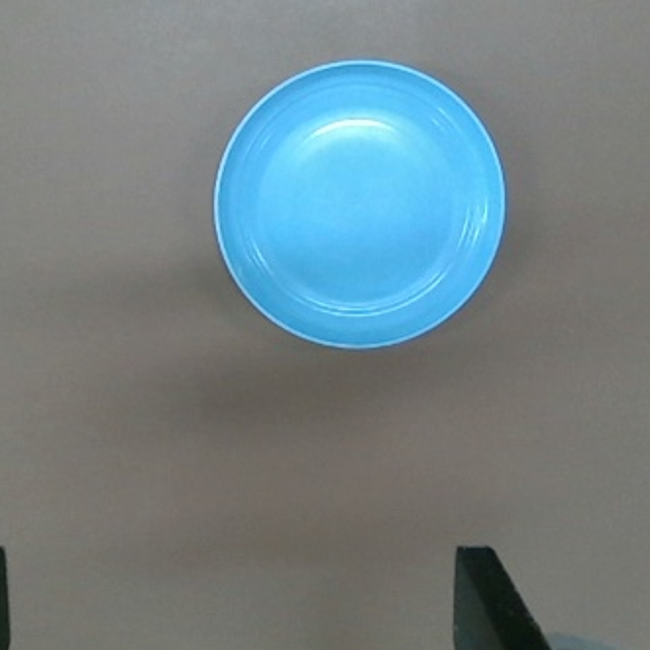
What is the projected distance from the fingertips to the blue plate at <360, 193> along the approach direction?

roughly 14.9 inches

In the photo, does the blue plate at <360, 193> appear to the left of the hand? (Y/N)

N

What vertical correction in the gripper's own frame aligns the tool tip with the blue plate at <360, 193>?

3.4 inches up

